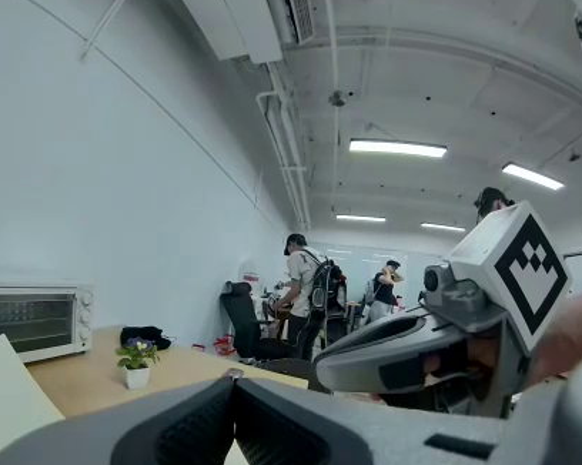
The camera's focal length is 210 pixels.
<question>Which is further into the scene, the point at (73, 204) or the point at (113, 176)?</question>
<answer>The point at (113, 176).</answer>
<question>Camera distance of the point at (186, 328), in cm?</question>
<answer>150.2 centimetres.</answer>
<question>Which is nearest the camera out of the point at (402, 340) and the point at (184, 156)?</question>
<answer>The point at (402, 340).</answer>
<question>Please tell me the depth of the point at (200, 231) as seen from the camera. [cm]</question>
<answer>171.9 centimetres.</answer>
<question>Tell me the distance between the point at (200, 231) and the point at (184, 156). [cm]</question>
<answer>63.1 centimetres.</answer>
